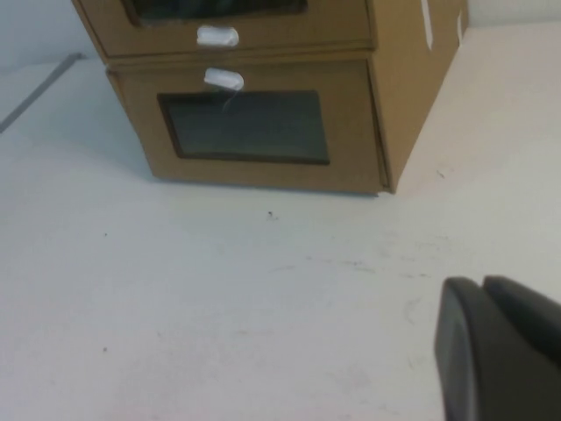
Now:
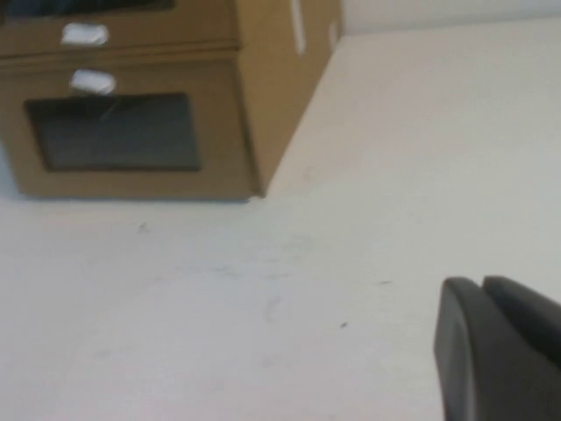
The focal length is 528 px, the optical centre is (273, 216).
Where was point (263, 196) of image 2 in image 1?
[393, 191]
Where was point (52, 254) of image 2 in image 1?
[186, 237]
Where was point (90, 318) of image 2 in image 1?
[223, 304]
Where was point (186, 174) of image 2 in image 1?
[316, 166]
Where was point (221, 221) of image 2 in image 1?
[350, 216]
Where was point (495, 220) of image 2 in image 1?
out of view
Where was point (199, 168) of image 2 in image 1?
[327, 162]
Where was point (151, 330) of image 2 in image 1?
[281, 322]
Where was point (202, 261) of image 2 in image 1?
[330, 256]
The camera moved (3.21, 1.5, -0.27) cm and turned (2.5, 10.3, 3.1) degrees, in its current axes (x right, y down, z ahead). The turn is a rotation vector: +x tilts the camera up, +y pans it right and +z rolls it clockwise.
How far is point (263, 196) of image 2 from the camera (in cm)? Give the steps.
Same point in image 1: (393, 191)
Lens distortion: small
With the camera's turn undone = (393, 191) rotated by (-2.5, -10.3, -3.1) degrees = (295, 211)
Parallax in x = 295 - 263 = 32 px
Pixels from centre = 295 - 273 = 22 px
Depth = (focal length * move right - pixels from centre * move ahead) / parallax = (528 * 3.21 - 22 * (-0.27)) / 32 = (1694.88 - (-5.94)) / 32 = 1700.82 / 32 = 53.2 cm
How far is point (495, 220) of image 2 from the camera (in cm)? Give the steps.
Same point in image 1: out of view, so can't triangulate
Depth: about 43.6 cm
